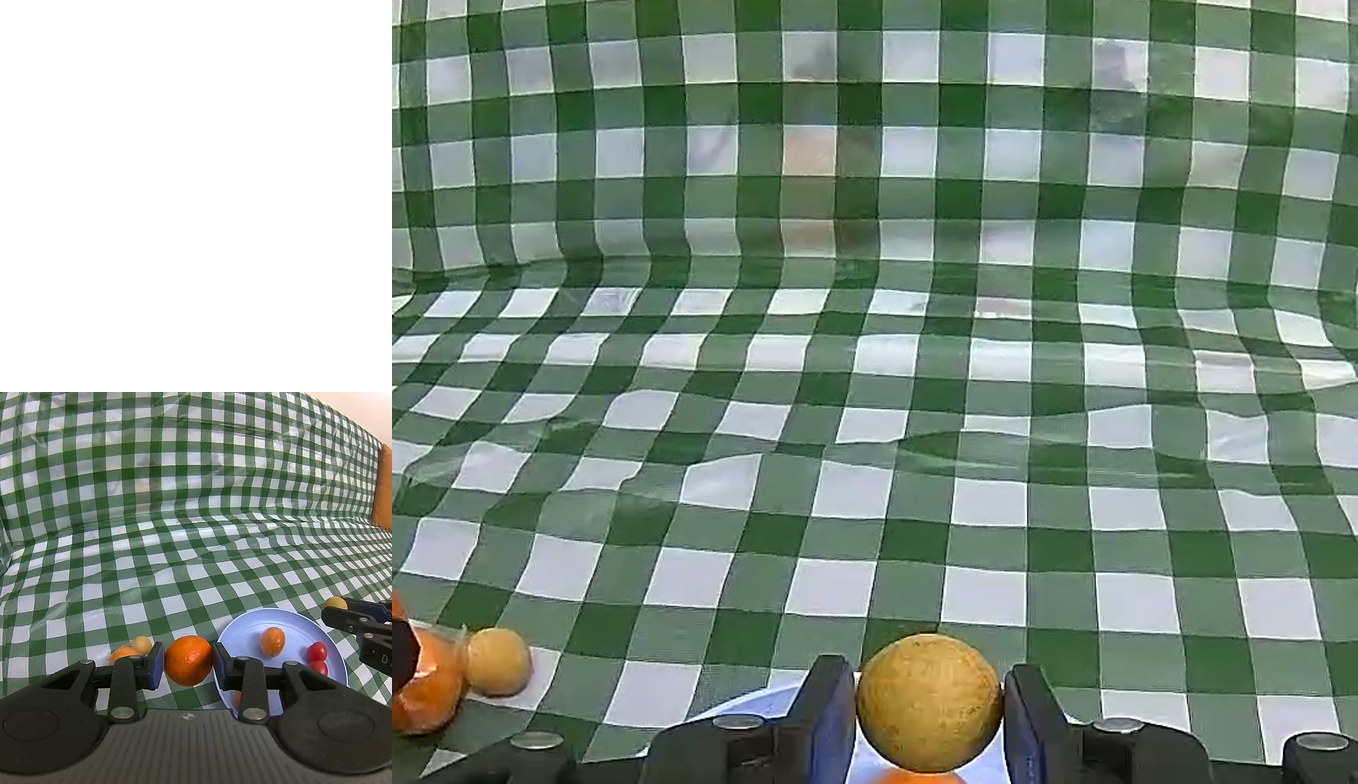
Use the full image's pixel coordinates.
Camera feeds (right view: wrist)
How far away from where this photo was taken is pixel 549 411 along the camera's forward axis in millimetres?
486

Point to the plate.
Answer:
(767,698)

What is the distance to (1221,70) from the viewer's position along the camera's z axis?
0.504 meters

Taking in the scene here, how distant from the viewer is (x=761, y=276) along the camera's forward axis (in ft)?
1.926

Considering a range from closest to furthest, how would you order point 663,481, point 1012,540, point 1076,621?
1. point 1076,621
2. point 1012,540
3. point 663,481

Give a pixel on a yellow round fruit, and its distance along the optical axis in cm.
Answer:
(931, 703), 13.0 cm

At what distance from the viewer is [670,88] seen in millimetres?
550

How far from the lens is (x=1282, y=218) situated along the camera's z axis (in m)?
0.531

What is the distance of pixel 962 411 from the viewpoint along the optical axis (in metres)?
0.469

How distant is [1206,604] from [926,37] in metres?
0.362

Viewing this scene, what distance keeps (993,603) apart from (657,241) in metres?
0.349

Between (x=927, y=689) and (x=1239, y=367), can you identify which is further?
(x=1239, y=367)

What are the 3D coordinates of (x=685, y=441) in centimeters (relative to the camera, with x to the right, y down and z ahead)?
(-9.5, 2.4, 45.5)

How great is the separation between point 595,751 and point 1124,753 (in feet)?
0.875

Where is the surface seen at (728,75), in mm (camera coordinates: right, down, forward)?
(-93, -197, 543)

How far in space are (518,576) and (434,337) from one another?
250 mm

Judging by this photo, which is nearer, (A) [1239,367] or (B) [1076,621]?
(B) [1076,621]

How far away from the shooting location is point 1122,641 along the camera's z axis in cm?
33.9

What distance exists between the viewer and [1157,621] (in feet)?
1.138
